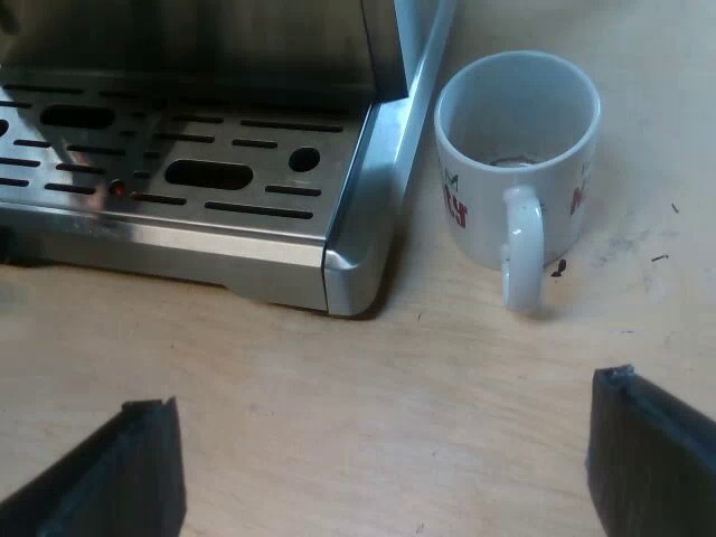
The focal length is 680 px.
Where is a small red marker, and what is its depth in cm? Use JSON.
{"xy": [118, 192], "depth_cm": 41.6}
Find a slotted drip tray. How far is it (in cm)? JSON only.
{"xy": [201, 169], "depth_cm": 41.8}
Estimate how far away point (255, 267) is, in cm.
38.2
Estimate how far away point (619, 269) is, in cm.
39.7
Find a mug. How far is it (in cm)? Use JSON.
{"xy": [518, 145], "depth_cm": 41.6}
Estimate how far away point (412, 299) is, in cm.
40.9
